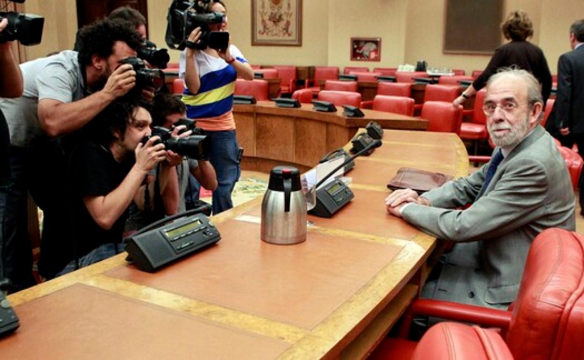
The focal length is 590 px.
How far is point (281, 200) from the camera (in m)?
1.680
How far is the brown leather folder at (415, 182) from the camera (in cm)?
242.4
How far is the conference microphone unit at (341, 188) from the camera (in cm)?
205.5
